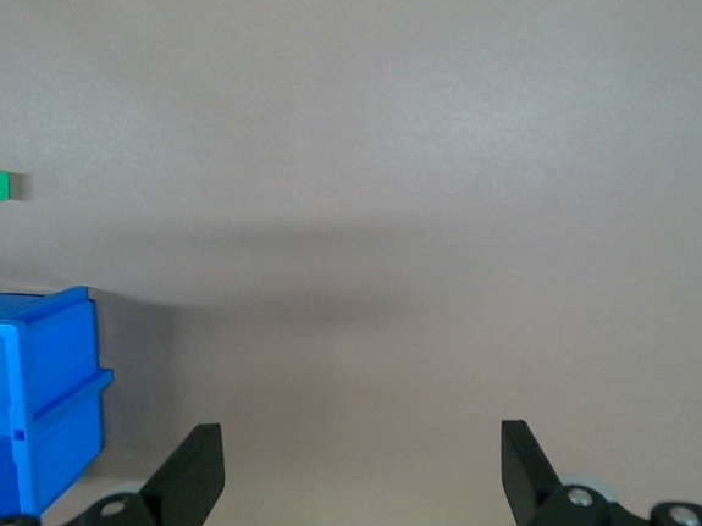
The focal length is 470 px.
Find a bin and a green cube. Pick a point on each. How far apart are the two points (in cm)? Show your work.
Bin: pixel (43, 391), depth ~ 53.5 cm
Green cube: pixel (4, 184), depth ~ 59.1 cm
Difference in the image plane ~ 26.1 cm
Depth difference = 59.1 - 53.5 = 5.6 cm
Total distance = sqrt(difference in the image plane**2 + depth difference**2) = sqrt(26.1**2 + 5.6**2) = 26.7 cm
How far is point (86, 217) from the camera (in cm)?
60.4
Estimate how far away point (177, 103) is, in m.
0.57
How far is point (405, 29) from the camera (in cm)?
54.0
